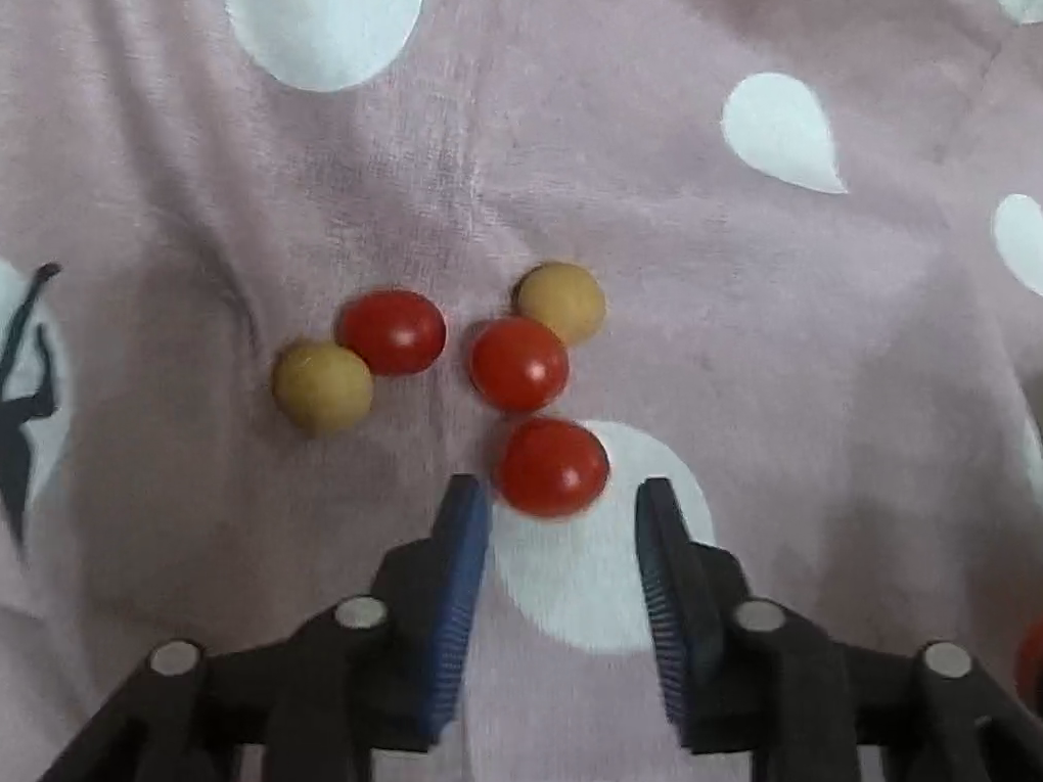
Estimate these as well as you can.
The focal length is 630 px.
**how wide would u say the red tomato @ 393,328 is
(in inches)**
roughly 1.2 in

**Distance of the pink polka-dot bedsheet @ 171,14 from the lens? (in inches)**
roughly 5.0 in

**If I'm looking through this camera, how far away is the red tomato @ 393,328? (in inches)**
roughly 6.7 in

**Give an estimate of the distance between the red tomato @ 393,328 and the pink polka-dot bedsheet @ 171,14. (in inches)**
roughly 4.4 in

